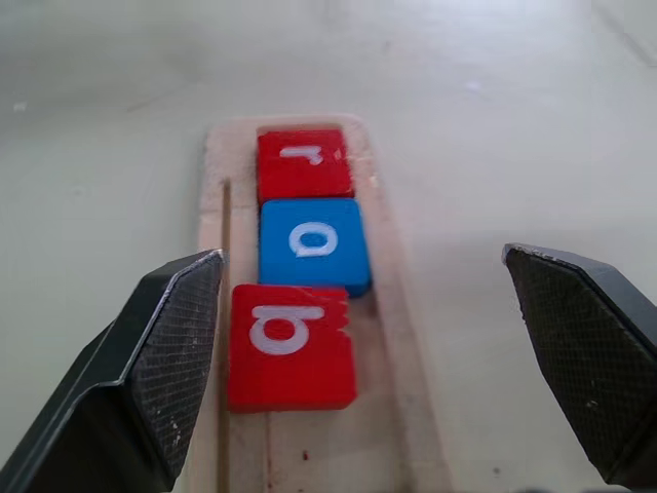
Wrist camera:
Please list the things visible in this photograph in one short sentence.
The photograph shows two red lettered tiles, one blue lettered tile, a pale wooden tray, a pale surface and two black gripper fingers.

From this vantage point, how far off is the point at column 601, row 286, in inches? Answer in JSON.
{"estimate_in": 2.7}

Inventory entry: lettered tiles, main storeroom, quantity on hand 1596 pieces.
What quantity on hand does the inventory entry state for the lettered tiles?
1596 pieces

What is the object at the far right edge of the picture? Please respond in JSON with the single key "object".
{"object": "black gripper finger"}

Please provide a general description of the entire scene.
Three square tiles marked with white letters, two red and one blue, are lined up in a pale wooden tray. The tray rests on a pale, slightly marked surface. Two black gripper fingers with textured inner faces extend into the view from either side.

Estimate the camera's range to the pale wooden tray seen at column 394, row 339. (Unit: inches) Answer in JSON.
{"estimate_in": 4.6}

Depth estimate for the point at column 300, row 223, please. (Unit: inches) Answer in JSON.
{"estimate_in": 5.0}

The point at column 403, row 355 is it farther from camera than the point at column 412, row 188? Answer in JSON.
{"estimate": false}

